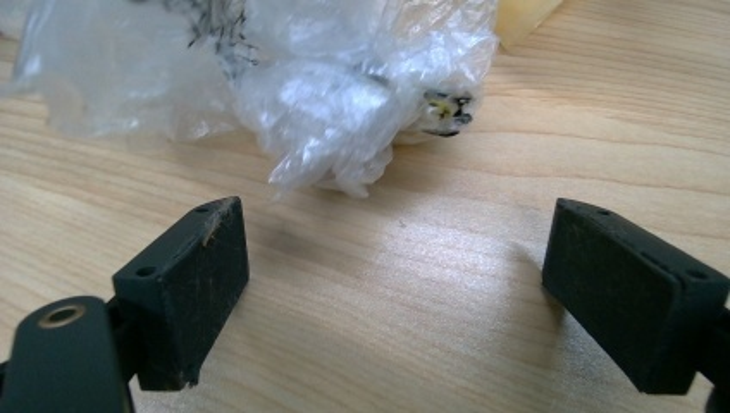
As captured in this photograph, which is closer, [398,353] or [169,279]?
[169,279]

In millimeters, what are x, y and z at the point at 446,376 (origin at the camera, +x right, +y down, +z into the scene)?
(20, 41, 89)

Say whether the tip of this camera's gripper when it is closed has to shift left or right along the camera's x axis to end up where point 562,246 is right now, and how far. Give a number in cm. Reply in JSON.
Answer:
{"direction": "right", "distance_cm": 3.5}

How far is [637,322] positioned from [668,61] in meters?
0.12

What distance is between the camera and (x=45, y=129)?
122mm

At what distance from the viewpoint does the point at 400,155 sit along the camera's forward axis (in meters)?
0.12

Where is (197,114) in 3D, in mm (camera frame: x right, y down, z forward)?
(-46, -25, 103)

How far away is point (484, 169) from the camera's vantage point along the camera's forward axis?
0.12 metres

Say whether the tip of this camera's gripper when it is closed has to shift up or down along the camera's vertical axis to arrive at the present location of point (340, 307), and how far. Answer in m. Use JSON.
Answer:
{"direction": "down", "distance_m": 0.020}

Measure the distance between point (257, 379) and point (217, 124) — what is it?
0.225 feet

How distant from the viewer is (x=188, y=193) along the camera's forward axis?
0.367 feet

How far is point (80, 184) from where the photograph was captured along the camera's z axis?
0.371ft

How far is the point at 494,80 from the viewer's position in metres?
0.13

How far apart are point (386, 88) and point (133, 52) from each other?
6.2cm

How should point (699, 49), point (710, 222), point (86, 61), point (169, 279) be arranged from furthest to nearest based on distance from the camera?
point (699, 49), point (710, 222), point (86, 61), point (169, 279)

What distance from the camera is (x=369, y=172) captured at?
87 millimetres

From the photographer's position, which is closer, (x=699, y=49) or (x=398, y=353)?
(x=398, y=353)

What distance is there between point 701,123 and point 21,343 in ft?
0.60

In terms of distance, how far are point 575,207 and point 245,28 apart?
0.09 m

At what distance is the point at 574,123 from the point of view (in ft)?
0.41

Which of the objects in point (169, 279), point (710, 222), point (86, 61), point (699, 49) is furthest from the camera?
point (699, 49)

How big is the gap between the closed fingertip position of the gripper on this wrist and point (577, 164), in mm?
62

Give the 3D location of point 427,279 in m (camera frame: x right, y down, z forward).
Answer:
(0.017, 0.020, 0.100)

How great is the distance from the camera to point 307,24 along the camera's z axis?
0.09m

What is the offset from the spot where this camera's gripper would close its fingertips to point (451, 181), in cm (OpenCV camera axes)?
(1.8, -1.4, 0.2)

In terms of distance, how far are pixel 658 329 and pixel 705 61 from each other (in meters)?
0.13
